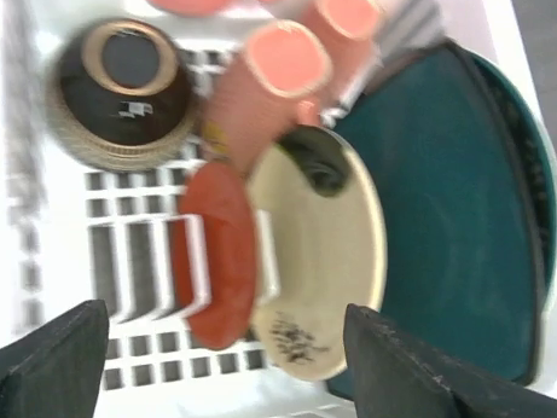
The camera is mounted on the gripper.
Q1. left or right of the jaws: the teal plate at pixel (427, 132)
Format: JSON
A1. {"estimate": "right"}

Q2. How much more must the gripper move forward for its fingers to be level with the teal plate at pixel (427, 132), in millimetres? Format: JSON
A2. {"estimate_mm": 142}

